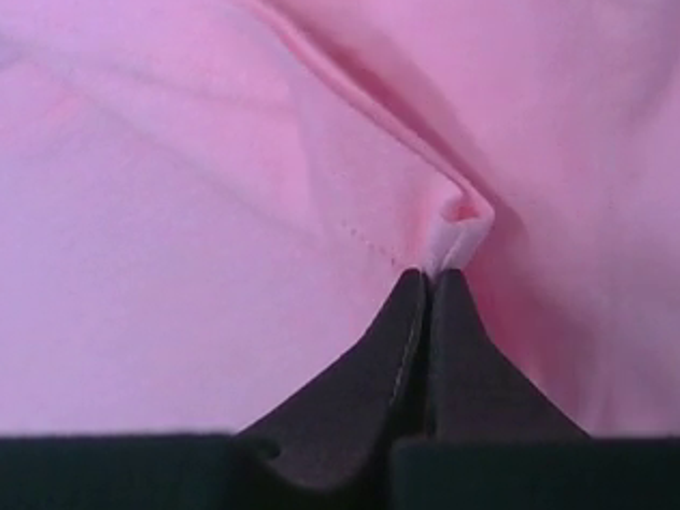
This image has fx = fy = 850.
How far away does pixel (65,323) sit from the point where this was shot, in inches? No need to be exact. Just the number.
9

How far away does pixel (487,201) sit from the point where this was shot, in inches? No need to be exact. Just the number.
6

How far away does pixel (472,33) sit from the point where this was shot, in inches? No need to be exact. Just the number.
6

How far away does pixel (650,220) sit from the point where this was shot, in inches? No need to be exact. Just the number.
6

How far away does pixel (401,403) sit from the point where this was shot, in inches? No need to be exact. Just the number.
4

